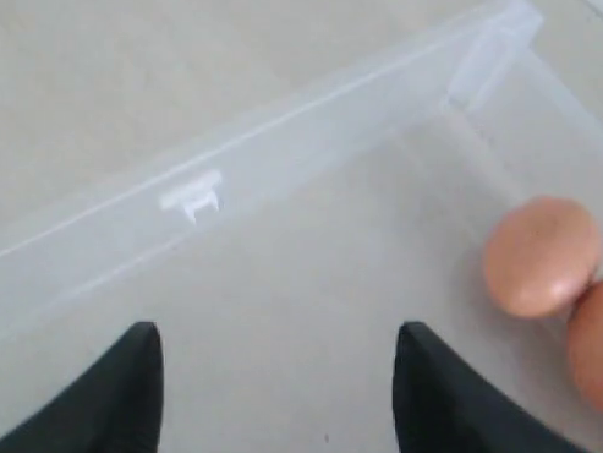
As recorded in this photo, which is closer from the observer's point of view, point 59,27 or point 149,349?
point 149,349

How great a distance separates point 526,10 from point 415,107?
4.61 inches

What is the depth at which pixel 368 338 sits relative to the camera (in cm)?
27.0

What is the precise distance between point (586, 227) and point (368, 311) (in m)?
0.098

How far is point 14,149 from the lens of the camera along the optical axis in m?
0.292

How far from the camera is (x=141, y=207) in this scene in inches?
10.94

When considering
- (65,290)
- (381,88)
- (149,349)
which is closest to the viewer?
(149,349)

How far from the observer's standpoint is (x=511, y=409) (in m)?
0.089

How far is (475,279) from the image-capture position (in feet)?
0.951

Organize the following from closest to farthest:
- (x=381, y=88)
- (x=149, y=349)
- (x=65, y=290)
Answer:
1. (x=149, y=349)
2. (x=65, y=290)
3. (x=381, y=88)

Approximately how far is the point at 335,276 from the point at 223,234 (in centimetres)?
5.6

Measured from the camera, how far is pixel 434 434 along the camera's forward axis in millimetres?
98

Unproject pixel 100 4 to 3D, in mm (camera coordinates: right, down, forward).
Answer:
(-115, -127, 342)

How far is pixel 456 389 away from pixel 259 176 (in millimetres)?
214

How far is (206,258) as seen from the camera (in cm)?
27.7

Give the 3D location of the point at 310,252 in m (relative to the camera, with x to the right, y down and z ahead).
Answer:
(0.004, 0.013, 0.285)

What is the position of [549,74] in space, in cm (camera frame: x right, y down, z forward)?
(14.5, -8.9, 35.7)

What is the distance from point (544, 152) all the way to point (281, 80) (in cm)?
14.8

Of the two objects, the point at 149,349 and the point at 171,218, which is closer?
the point at 149,349

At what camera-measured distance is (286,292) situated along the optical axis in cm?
27.4

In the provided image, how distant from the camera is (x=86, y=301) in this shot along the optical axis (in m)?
0.261

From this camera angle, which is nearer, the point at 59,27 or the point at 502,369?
the point at 502,369

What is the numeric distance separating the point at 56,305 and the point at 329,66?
0.628 feet
